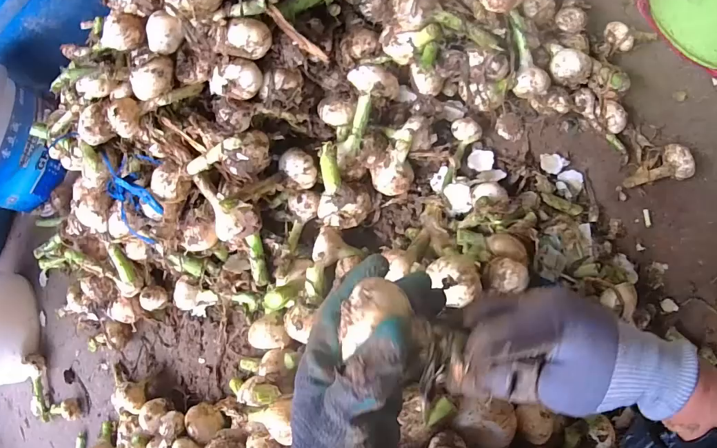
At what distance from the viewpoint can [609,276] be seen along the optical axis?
44.6cm

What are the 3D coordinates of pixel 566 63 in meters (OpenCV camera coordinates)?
(0.259, -0.215, 0.471)

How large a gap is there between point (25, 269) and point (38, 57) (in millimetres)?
488

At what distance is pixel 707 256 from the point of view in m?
0.452

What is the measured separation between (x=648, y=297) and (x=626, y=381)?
350 millimetres

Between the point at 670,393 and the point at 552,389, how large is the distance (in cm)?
7.9

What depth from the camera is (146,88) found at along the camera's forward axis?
420mm

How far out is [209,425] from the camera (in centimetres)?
53.4

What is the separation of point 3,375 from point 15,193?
39.4 centimetres

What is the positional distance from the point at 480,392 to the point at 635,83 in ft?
1.855

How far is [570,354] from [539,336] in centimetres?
2.1

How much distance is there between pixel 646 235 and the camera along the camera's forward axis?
48.1 centimetres

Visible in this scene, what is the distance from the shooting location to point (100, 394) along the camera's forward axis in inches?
25.66

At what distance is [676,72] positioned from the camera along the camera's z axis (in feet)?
1.660

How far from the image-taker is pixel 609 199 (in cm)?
50.4

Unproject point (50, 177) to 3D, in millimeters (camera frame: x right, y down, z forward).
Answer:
(-636, -123, 709)

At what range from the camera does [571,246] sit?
0.476 meters

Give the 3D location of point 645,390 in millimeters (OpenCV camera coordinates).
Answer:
(165, 90, 190)
